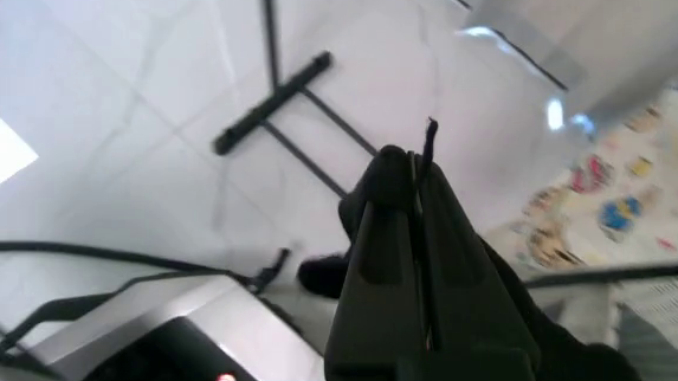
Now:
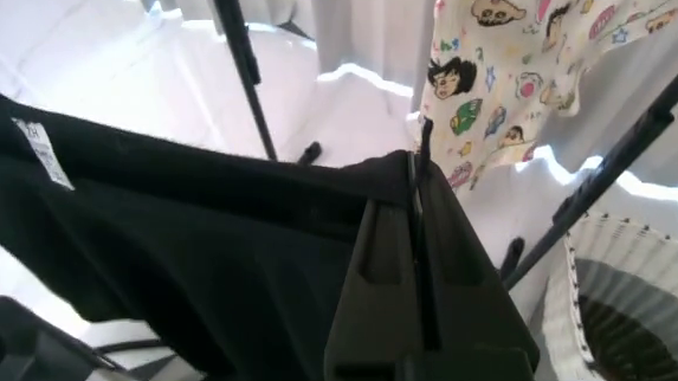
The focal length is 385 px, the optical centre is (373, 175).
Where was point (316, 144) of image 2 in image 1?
[327, 55]
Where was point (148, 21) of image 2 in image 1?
out of view
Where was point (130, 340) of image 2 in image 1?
[65, 243]
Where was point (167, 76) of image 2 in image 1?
out of view
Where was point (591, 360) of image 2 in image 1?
out of view
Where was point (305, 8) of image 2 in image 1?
out of view
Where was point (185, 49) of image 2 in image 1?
out of view
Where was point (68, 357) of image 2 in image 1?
out of view
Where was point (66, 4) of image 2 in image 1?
out of view
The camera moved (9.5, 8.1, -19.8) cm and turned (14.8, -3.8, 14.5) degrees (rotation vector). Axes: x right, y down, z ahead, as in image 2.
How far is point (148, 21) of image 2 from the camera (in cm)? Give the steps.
Same point in image 1: out of view, so can't triangulate
Depth ≈ 161.8 cm
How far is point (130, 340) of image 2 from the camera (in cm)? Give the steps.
Same point in image 1: (65, 243)
Lens distortion: small
With the camera's turn undone = (65, 243) rotated by (-14.8, 3.8, -14.5) degrees = (115, 425)
Parallax in y = 425 − 340 = 85 px
Pixels from centre = 425 − 175 = 250 px
Depth = (focal length × move down − pixels from centre × move ahead) ÷ parallax = (385 × 8.1 − 250 × (-19.8)) ÷ 85 = (3118.5 − (-4950)) ÷ 85 = 8068.5 ÷ 85 = 94.9 cm
